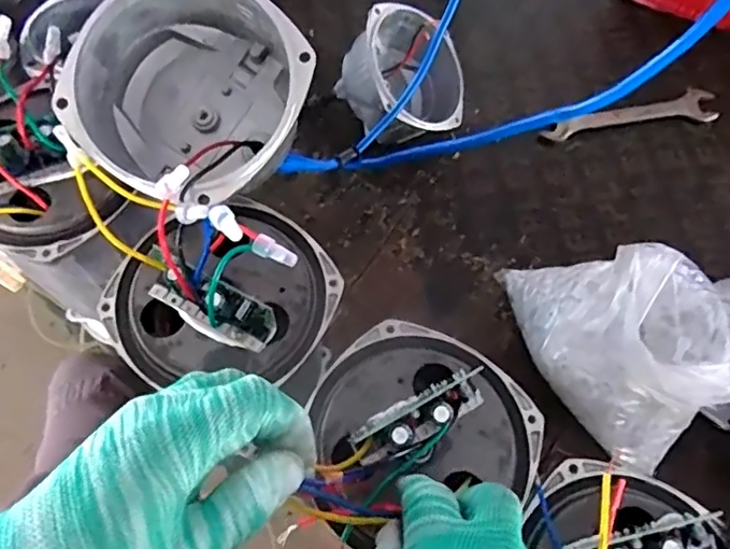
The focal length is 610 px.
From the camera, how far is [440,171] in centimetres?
69.0

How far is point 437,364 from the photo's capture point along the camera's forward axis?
14.43 inches

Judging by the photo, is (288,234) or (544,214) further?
(544,214)

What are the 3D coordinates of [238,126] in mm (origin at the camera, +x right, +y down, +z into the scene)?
(-86, -101, 412)

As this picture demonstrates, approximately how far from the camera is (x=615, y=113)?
0.72 m

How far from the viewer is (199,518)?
0.24 m

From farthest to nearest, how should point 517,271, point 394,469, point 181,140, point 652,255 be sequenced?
point 517,271, point 652,255, point 181,140, point 394,469

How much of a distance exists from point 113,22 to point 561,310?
16.58 inches

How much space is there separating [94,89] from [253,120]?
0.10m

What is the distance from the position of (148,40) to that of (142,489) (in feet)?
0.96

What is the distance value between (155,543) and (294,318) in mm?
169

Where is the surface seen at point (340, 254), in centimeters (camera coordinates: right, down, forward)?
(-2.7, -2.1, 65.1)

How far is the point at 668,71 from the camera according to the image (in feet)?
2.46

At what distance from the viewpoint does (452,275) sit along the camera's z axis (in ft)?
2.08

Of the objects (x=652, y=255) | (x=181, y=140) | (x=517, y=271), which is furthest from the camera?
(x=517, y=271)

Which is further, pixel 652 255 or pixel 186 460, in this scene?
pixel 652 255

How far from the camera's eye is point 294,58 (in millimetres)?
350

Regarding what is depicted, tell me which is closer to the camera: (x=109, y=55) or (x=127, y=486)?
(x=127, y=486)

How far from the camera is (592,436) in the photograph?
1.884 ft

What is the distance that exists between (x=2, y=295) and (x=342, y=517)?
1.92 meters

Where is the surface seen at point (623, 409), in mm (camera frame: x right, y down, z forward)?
(224, 117, 529)

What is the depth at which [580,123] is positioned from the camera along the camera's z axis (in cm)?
71.9

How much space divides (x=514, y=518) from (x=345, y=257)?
0.40 metres
